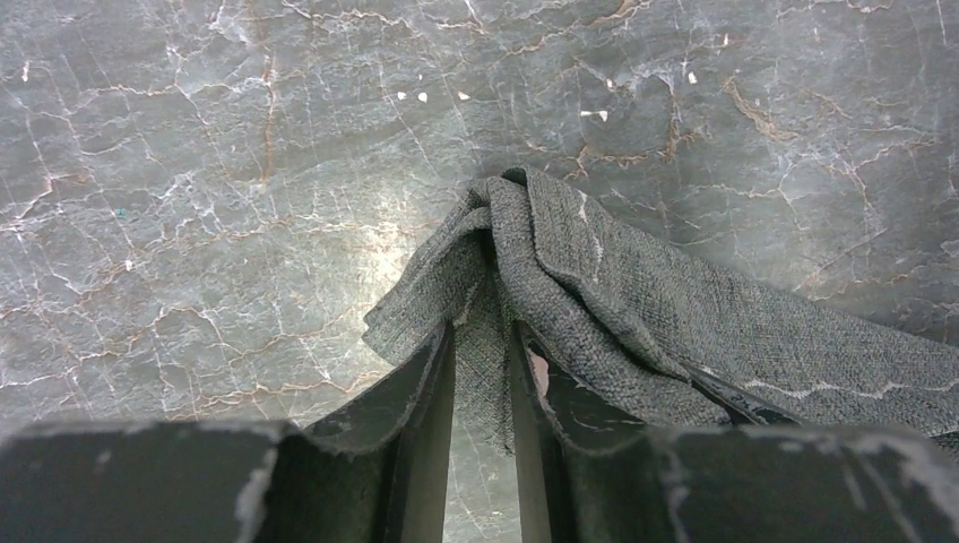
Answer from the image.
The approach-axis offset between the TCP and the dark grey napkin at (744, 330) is 0.9 cm.
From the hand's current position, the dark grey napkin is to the right.
